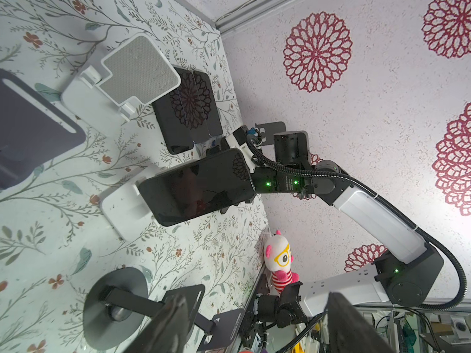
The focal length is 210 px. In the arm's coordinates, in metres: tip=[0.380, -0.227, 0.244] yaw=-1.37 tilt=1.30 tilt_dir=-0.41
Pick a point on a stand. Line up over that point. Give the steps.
Stand: pixel (121, 206)
Going straight down, the gripper lands at: (8, 300)
Error right in the image ≈ 0.071 m
Error up in the image ≈ 0.105 m
Image right, in the arm's axes = (cos(yaw), sin(yaw)) = (cos(-1.37), sin(-1.37)) = (0.199, -0.980)
Image up, in the arm's axes = (-sin(yaw), cos(yaw)) = (0.980, 0.199)
Move = error right · image right + error up · image up = 0.071 · (0.199, -0.980) + 0.105 · (0.980, 0.199) = (0.117, -0.049) m
New position = tip + move = (0.380, -0.227) + (0.117, -0.049) = (0.497, -0.276) m
Length of the move = √(0.117² + (-0.049)²) = 0.127 m
Lined up before moving (within 0.02 m)? 0.127 ≥ 0.02, so no
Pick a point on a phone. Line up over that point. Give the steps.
Phone: pixel (197, 189)
Going straight down, the gripper lands at: (8, 300)
Error right in the image ≈ 0.106 m
Error up in the image ≈ 0.123 m
Image right, in the arm's axes = (cos(yaw), sin(yaw)) = (cos(-1.37), sin(-1.37)) = (0.199, -0.980)
Image up, in the arm's axes = (-sin(yaw), cos(yaw)) = (0.980, 0.199)
Move = error right · image right + error up · image up = 0.106 · (0.199, -0.980) + 0.123 · (0.980, 0.199) = (0.142, -0.079) m
New position = tip + move = (0.380, -0.227) + (0.142, -0.079) = (0.522, -0.306) m
Length of the move = √(0.142² + (-0.079)²) = 0.162 m
Lined up before moving (within 0.02 m)? 0.162 ≥ 0.02, so no
